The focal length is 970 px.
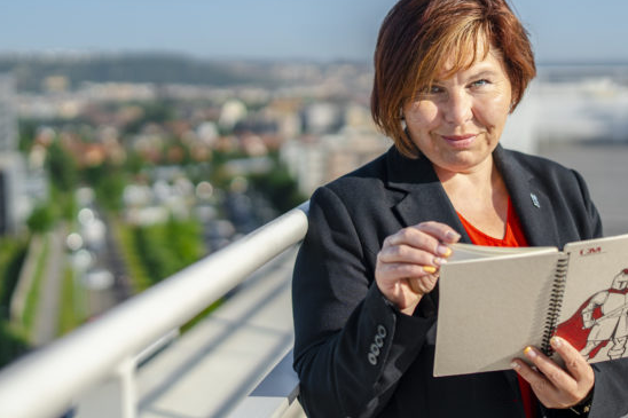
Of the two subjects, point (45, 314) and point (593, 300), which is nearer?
point (593, 300)

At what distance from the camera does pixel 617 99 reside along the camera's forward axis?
11624 mm

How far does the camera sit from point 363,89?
157 centimetres

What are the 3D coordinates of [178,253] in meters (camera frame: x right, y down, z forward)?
(-9.90, 3.28, 71.65)

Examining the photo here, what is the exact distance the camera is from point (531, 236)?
1.32 metres

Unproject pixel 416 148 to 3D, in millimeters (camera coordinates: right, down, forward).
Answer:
(143, -84, 1348)

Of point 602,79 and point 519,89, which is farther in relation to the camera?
point 602,79

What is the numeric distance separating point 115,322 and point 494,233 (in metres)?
0.70

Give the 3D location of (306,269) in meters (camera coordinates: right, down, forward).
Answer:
(-0.01, 0.08, 1.28)

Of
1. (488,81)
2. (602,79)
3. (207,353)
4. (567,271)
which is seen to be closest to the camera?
(567,271)

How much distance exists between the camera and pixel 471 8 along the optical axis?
1.24m

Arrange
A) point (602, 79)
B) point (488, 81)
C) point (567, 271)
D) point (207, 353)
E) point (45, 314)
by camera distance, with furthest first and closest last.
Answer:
1. point (45, 314)
2. point (602, 79)
3. point (207, 353)
4. point (488, 81)
5. point (567, 271)

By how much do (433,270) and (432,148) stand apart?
0.28m

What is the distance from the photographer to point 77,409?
0.76m

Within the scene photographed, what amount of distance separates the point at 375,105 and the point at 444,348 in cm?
39

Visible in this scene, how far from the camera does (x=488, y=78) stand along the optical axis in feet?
4.19

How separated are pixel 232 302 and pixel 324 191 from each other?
4370mm

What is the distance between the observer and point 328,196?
4.25 ft

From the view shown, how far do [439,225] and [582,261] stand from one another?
0.55 ft

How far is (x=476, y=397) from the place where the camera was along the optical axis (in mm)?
1228

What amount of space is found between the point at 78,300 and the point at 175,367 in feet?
212

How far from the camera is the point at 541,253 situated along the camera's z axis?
1.03 meters

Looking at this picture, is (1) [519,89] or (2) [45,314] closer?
(1) [519,89]
